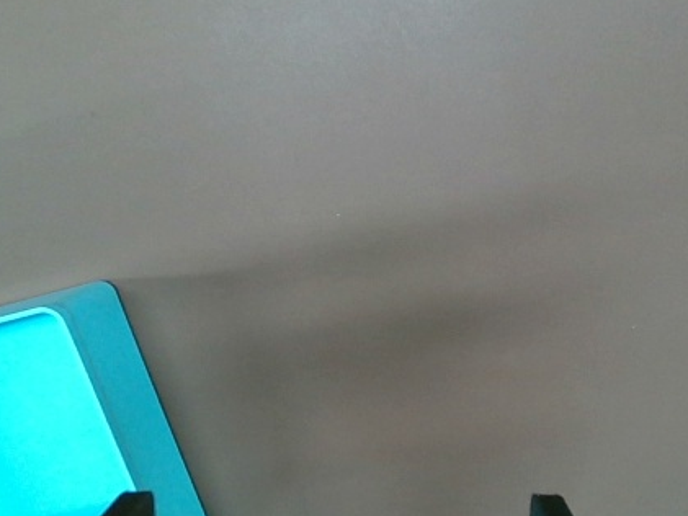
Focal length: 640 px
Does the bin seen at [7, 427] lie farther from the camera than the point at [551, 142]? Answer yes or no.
yes
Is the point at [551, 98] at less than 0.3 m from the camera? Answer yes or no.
no
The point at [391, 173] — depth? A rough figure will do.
0.50 m
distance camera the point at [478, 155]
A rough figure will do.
0.49 m
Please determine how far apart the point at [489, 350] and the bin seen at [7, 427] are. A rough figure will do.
0.43 m
